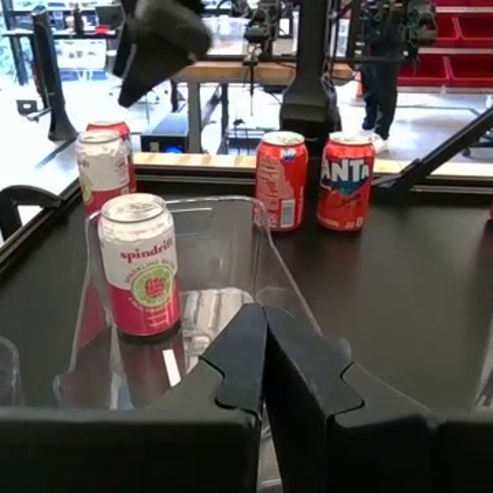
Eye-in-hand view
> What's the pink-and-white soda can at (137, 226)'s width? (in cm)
6.1cm
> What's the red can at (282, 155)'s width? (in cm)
6.1cm
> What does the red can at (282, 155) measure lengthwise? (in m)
0.127m
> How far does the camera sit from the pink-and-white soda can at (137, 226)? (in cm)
36.6cm
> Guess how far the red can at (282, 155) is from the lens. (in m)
0.549m
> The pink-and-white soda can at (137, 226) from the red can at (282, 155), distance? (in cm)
25.3cm
